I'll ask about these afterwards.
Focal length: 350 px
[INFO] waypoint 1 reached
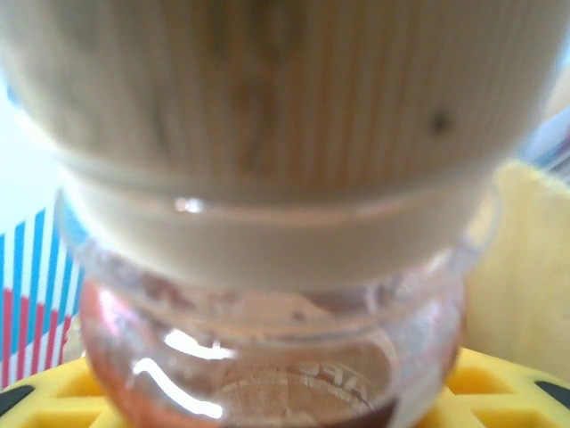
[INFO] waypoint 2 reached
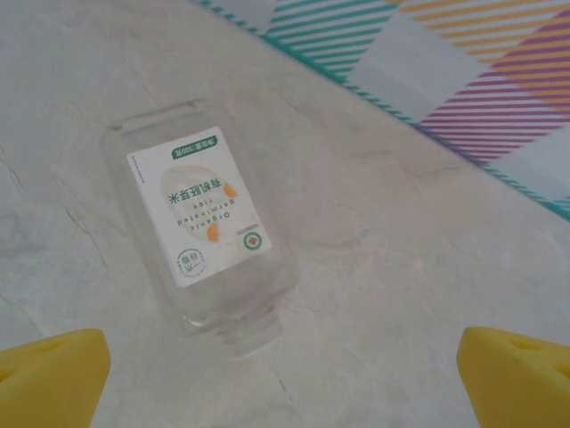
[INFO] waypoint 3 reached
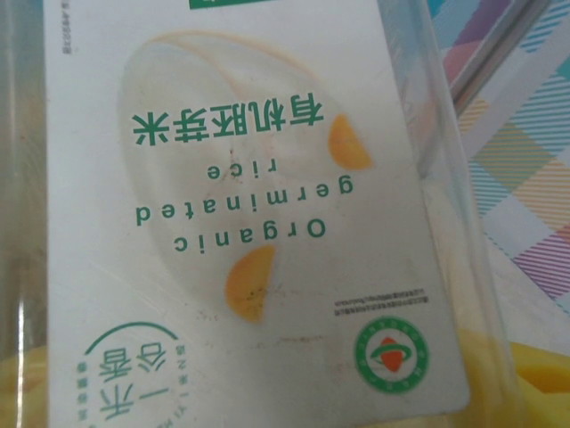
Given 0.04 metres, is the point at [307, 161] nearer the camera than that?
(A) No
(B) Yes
A
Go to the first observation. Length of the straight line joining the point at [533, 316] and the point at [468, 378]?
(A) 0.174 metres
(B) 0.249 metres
A
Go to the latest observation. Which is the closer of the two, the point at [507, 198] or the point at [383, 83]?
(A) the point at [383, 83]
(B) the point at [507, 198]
A
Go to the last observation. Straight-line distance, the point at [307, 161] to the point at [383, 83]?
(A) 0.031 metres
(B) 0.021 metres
B
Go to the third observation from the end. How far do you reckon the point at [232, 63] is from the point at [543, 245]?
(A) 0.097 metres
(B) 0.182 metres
B
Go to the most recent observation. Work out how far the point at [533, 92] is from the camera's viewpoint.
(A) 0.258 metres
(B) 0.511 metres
B
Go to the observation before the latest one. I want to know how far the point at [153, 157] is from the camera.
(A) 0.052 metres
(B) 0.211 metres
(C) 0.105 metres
B
